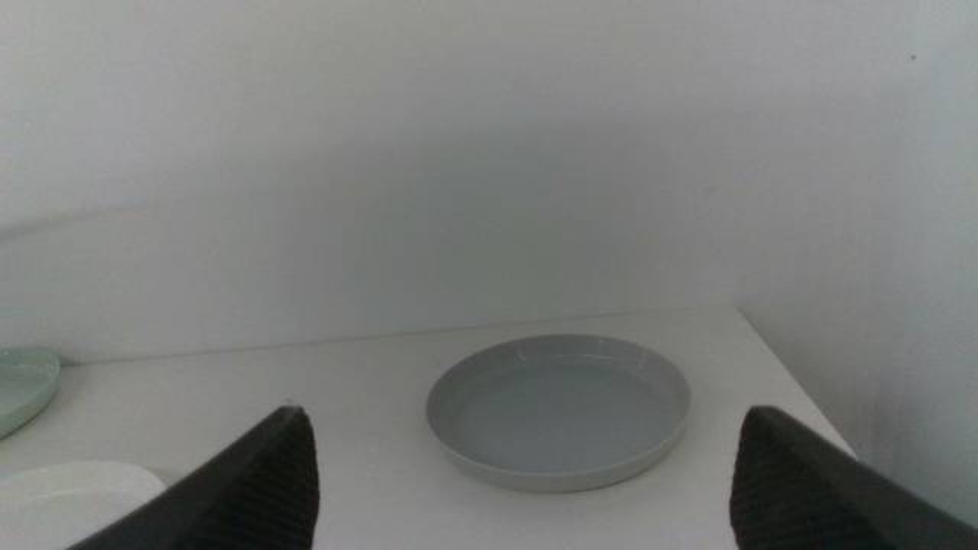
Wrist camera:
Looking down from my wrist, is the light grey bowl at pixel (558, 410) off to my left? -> nope
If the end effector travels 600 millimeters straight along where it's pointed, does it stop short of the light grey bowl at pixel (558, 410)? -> nope
